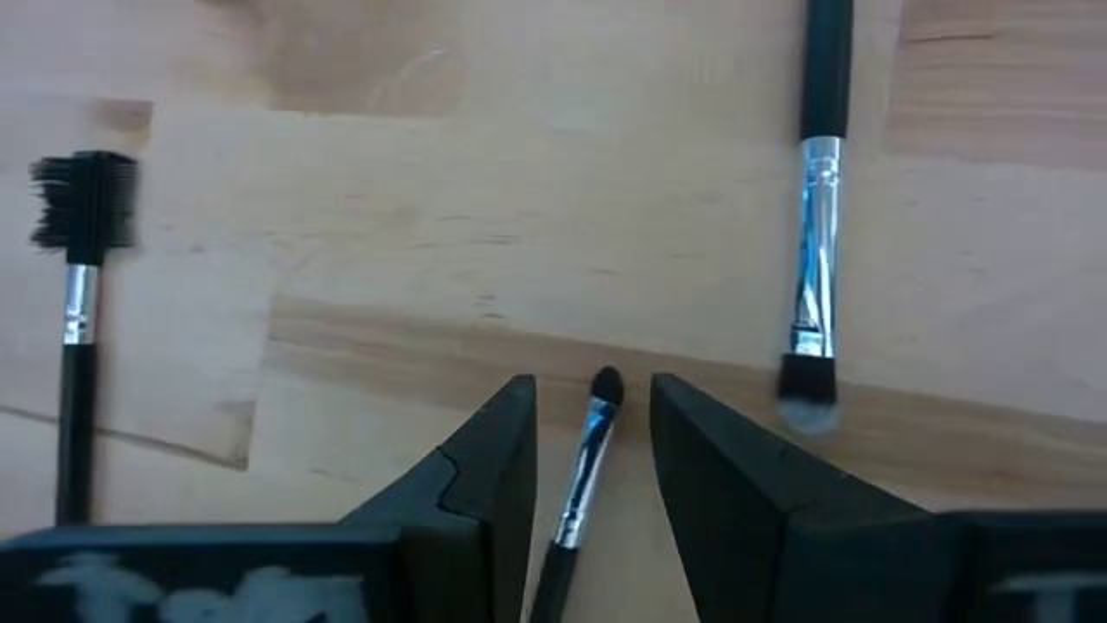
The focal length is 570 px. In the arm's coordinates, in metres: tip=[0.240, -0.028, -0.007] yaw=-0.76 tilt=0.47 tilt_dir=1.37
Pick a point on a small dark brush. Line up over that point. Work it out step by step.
Small dark brush: pixel (588, 454)
Spot straight below the gripper: (611, 399)
Gap right in the picture: about -0.005 m
Gap up in the picture: about -0.012 m
Picture right, in the arm's axes = (cos(yaw), sin(yaw)) = (cos(-0.76), sin(-0.76)) = (0.725, -0.689)
Picture up, in the arm's axes = (-sin(yaw), cos(yaw)) = (0.689, 0.725)
Move = gap right * picture right + gap up * picture up = -0.005 * (0.725, -0.689) + (-0.012) * (0.689, 0.725) = (-0.012, -0.005) m
Goal = tip + move = (0.240, -0.028) + (-0.012, -0.005) = (0.228, -0.033) m
Length of the move = sqrt((-0.012)^2 + (-0.005)^2) = 0.013 m
Lined up to begin with (within 0.02 m)? 0.013 < 0.02, so yes
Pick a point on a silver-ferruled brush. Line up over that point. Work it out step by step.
Silver-ferruled brush: pixel (810, 260)
Spot straight below the gripper: (611, 399)
Gap right in the picture: about 0.037 m
Gap up in the picture: about 0.027 m
Picture right, in the arm's axes = (cos(yaw), sin(yaw)) = (cos(-0.76), sin(-0.76)) = (0.725, -0.689)
Picture up, in the arm's axes = (-sin(yaw), cos(yaw)) = (0.689, 0.725)
Move = gap right * picture right + gap up * picture up = 0.037 * (0.725, -0.689) + 0.027 * (0.689, 0.725) = (0.045, -0.006) m
Goal = tip + move = (0.240, -0.028) + (0.045, -0.006) = (0.285, -0.034) m
Length of the move = sqrt(0.045^2 + (-0.006)^2) = 0.045 m
Lined up to begin with (within 0.02 m)? 0.045 >= 0.02, so no
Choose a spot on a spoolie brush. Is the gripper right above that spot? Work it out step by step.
Spoolie brush: pixel (73, 296)
Spot straight below the gripper: (611, 399)
Gap right in the picture: about -0.142 m
Gap up in the picture: about 0.023 m
Picture right, in the arm's axes = (cos(yaw), sin(yaw)) = (cos(-0.76), sin(-0.76)) = (0.725, -0.689)
Picture up, in the arm's axes = (-sin(yaw), cos(yaw)) = (0.689, 0.725)
Move = gap right * picture right + gap up * picture up = -0.142 * (0.725, -0.689) + 0.023 * (0.689, 0.725) = (-0.087, 0.115) m
Goal = tip + move = (0.240, -0.028) + (-0.087, 0.115) = (0.153, 0.087) m
Length of the move = sqrt((-0.087)^2 + 0.115^2) = 0.144 m
Lined up (within 0.02 m)? 0.144 >= 0.02, so no
